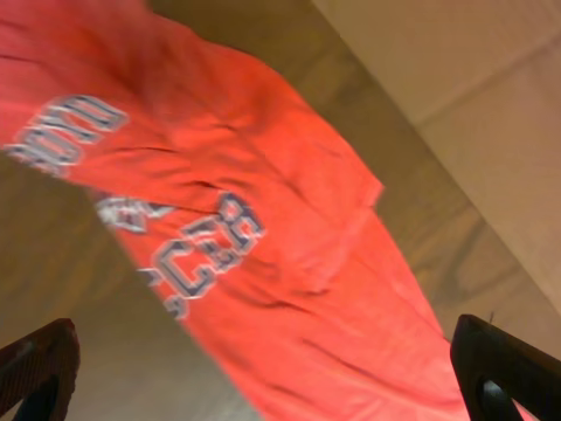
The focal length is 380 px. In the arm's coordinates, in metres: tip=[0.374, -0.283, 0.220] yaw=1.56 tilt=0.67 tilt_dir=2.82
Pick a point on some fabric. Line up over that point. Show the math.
Fabric: at (133, 109)
Spot straight below the gripper: (196, 305)
Offset right in the picture ≈ -0.061 m
Offset up in the picture ≈ 0.163 m
Picture right, in the arm's axes = (cos(yaw), sin(yaw)) = (cos(1.56), sin(1.56)) = (0.011, 1.000)
Picture up, in the arm's axes = (-sin(yaw), cos(yaw)) = (-1.000, 0.011)
Move = offset right · picture right + offset up · picture up = -0.061 · (0.011, 1.000) + 0.163 · (-1.000, 0.011) = (-0.164, -0.059) m
New position = tip + move = (0.374, -0.283) + (-0.164, -0.059) = (0.210, -0.342) m
Distance to move = √((-0.164)² + (-0.059)²) = 0.174 m
Lined up before the move (within 0.02 m)? 0.174 ≥ 0.02, so no
